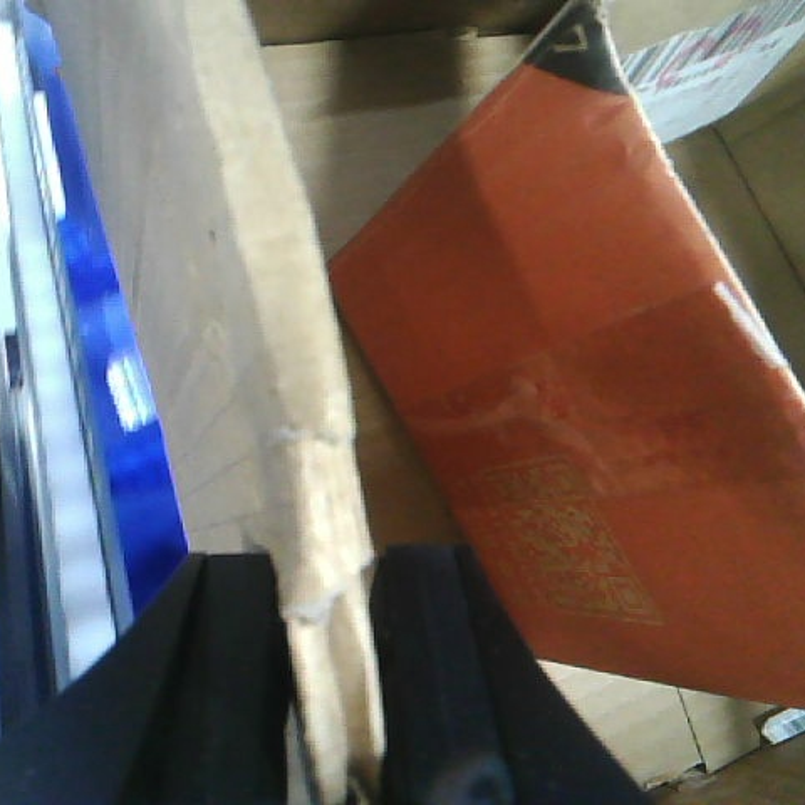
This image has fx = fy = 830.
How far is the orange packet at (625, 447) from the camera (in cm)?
19.4
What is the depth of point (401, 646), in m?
0.083
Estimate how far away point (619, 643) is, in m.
0.233
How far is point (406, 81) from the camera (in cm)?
33.4
